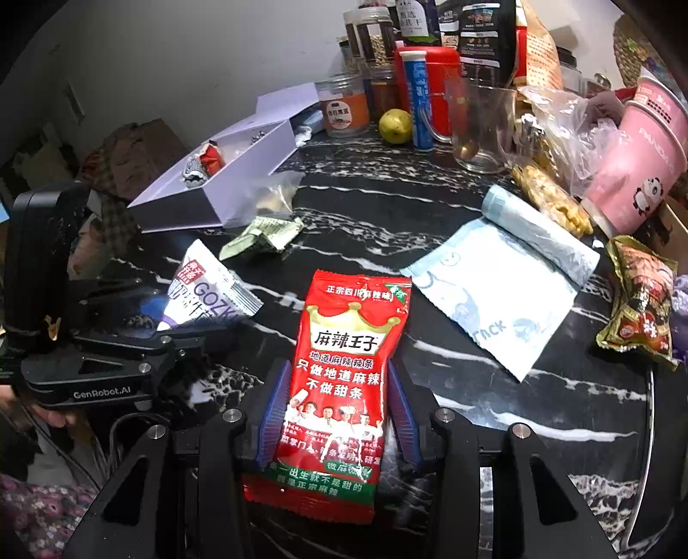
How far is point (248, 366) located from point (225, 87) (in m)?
0.884

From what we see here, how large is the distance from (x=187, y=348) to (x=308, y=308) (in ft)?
0.249

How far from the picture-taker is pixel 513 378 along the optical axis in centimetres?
12.4

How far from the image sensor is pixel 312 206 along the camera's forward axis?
0.890 feet

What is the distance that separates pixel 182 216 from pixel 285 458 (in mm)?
329

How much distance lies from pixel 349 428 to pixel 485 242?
173 mm

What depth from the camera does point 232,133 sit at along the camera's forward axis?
1.336 feet

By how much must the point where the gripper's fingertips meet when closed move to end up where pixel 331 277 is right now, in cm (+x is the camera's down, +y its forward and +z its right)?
(-4.6, 3.1, -0.6)

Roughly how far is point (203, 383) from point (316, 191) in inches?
9.19

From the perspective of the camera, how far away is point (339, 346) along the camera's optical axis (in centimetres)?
12.8

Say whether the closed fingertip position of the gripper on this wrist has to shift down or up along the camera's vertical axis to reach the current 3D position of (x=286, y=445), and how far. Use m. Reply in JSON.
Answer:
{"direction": "down", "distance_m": 0.028}

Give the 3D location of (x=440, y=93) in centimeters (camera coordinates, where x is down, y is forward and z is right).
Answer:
(-28.1, 27.2, 14.2)

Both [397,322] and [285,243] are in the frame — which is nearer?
[397,322]

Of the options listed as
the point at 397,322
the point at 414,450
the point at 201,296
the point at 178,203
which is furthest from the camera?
the point at 178,203

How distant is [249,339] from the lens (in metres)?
0.180

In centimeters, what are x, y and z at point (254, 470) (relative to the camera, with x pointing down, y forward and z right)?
(5.3, 6.4, -2.6)

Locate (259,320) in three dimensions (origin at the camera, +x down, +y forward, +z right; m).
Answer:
(0.020, 0.189, -0.059)

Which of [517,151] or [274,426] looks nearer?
[274,426]

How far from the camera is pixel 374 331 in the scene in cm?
13.1

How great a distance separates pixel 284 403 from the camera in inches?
4.16

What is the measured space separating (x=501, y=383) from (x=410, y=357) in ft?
0.189

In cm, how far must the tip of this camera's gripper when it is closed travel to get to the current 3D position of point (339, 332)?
1.8

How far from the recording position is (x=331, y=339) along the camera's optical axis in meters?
0.131

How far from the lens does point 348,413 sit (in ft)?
0.348

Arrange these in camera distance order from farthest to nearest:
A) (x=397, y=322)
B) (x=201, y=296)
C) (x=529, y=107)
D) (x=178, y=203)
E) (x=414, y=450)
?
(x=178, y=203), (x=529, y=107), (x=201, y=296), (x=397, y=322), (x=414, y=450)

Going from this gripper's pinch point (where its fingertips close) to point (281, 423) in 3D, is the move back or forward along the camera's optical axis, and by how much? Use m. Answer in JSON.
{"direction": "back", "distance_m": 0.033}

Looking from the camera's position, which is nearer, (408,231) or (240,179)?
(408,231)
